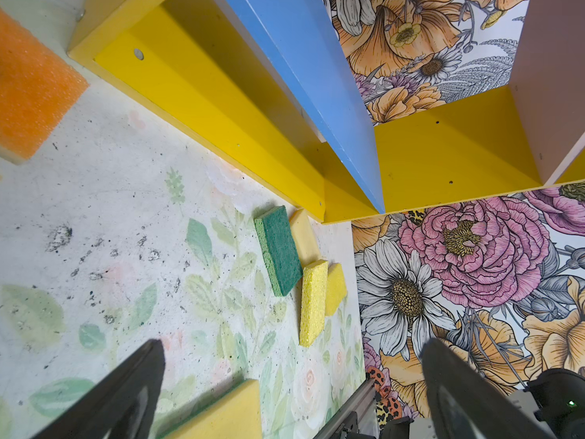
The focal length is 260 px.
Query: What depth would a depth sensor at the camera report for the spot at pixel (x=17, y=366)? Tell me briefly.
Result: Maybe 15.9 cm.
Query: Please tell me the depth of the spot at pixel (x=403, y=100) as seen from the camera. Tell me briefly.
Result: It's about 79.4 cm away.
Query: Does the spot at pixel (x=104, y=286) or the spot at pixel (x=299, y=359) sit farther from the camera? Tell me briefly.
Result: The spot at pixel (x=299, y=359) is further away.
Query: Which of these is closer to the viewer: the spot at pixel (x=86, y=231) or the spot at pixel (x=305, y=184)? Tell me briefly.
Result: The nearer one is the spot at pixel (x=86, y=231).
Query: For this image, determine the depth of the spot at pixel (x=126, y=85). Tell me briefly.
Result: Maybe 22.7 cm.
